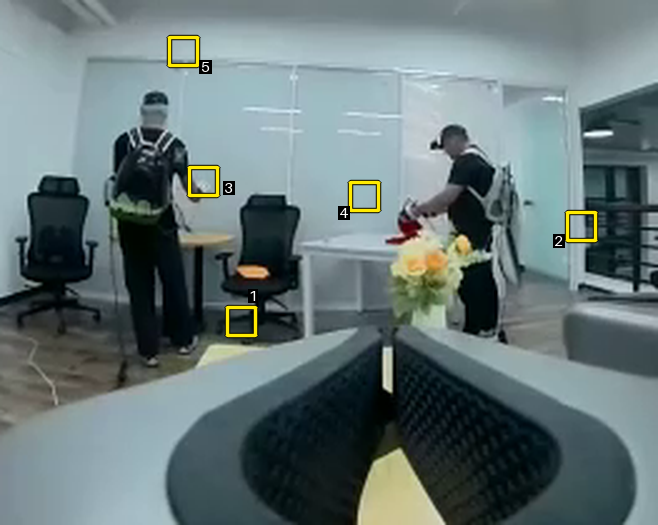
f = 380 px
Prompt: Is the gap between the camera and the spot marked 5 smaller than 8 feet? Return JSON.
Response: {"result": false}

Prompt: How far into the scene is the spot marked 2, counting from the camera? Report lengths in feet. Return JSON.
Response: {"result_ft": 13.0}

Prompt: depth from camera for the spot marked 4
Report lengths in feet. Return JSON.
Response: {"result_ft": 12.3}

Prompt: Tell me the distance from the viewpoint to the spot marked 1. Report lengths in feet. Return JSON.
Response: {"result_ft": 11.1}

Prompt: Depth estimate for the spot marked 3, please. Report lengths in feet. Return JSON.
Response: {"result_ft": 11.9}

